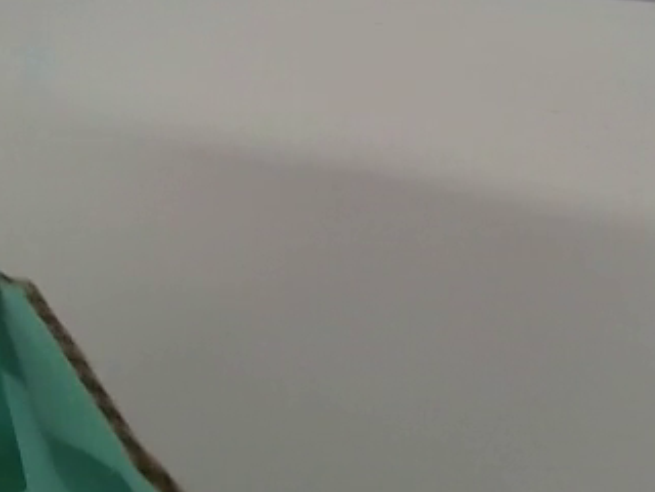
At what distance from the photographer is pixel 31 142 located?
498 mm

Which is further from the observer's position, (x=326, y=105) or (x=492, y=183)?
(x=326, y=105)

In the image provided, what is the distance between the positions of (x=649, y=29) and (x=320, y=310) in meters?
0.267

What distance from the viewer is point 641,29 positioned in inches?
18.38

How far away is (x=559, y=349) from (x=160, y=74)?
1.018 feet

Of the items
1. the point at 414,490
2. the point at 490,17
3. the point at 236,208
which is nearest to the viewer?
the point at 414,490

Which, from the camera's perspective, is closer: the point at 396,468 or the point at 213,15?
the point at 396,468

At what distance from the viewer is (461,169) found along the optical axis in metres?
0.424

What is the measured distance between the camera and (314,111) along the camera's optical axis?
0.472 m

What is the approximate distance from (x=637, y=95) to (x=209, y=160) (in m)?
0.244

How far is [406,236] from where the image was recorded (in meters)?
0.402

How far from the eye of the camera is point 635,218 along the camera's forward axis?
38.4 centimetres

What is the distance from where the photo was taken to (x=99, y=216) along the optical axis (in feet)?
1.472

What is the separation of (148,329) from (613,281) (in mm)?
222

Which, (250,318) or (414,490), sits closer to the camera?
(414,490)

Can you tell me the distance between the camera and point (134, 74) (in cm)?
52.2

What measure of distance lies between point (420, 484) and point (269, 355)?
94 mm

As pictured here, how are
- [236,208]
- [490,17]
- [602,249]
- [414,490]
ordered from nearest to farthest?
[414,490], [602,249], [236,208], [490,17]

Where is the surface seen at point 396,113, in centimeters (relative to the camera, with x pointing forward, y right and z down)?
(45.9, 4.0, -7.6)

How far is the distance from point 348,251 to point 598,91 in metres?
0.173

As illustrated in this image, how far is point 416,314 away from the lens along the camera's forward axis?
0.372 metres

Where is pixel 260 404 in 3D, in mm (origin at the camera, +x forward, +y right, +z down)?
(358, -29, 70)

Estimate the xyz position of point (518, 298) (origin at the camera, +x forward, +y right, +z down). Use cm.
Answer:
(36.7, 8.9, 2.4)
